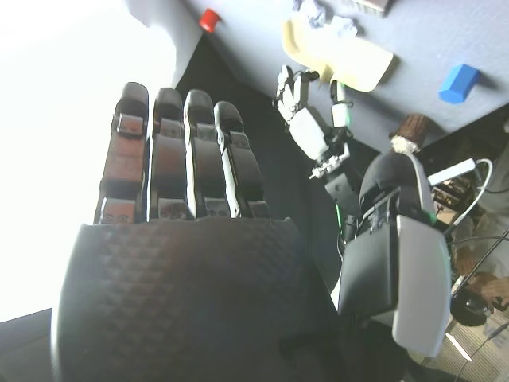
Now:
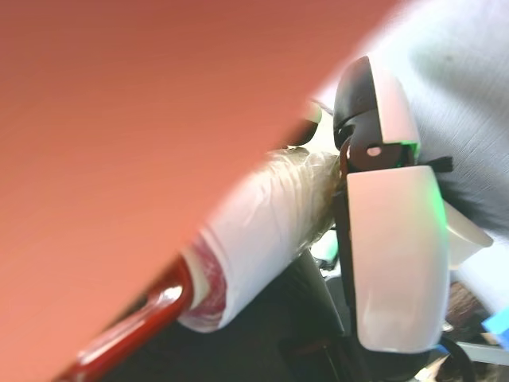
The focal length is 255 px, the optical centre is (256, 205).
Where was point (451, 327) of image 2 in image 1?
[415, 146]
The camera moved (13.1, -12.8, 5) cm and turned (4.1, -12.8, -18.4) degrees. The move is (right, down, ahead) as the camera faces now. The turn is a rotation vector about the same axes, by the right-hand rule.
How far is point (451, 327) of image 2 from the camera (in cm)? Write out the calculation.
Match in image 1: (415, 146)
Lens distortion: too large to triangulate
Depth ≈ 31.9 cm
